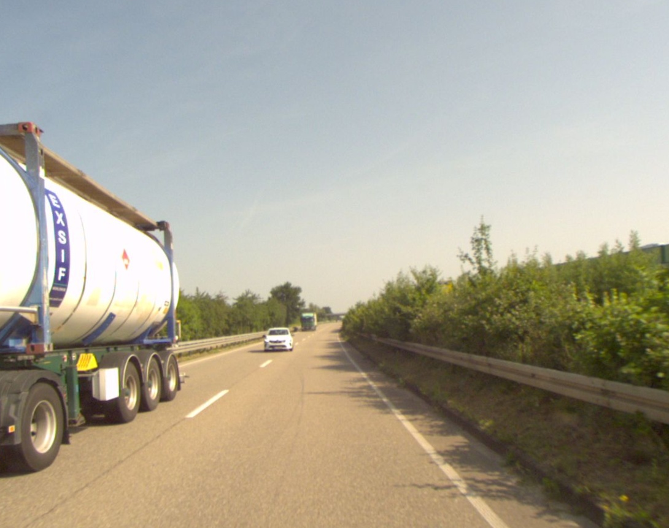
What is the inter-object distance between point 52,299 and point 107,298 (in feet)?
5.44

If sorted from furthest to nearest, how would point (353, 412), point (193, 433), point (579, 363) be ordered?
point (353, 412) → point (193, 433) → point (579, 363)

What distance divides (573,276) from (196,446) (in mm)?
40277

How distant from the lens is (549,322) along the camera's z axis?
8.62 meters

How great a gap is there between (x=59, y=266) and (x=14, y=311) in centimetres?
93

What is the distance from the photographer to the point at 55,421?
6.34m

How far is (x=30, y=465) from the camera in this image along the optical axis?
18.6 feet

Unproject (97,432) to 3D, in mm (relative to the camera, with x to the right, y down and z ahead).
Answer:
(-3989, 2815, 8937)

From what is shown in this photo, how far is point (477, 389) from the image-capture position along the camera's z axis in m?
10.1

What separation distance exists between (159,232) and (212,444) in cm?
595

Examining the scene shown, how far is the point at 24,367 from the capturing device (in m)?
6.35

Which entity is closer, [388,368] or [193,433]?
[193,433]

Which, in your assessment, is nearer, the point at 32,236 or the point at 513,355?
the point at 32,236

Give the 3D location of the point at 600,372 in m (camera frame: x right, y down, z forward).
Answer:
(2.69, 1.12, 5.71)

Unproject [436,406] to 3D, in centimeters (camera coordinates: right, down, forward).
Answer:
(176, 251, 961)

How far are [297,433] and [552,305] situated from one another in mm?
4669

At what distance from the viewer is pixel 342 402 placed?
11.6 meters

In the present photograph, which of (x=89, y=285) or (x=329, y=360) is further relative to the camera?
(x=329, y=360)

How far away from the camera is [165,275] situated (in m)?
11.8

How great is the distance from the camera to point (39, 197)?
21.3 ft

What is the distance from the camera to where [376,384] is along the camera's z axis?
14720 millimetres

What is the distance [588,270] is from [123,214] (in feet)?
126

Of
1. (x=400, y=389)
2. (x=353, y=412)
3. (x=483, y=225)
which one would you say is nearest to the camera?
(x=353, y=412)
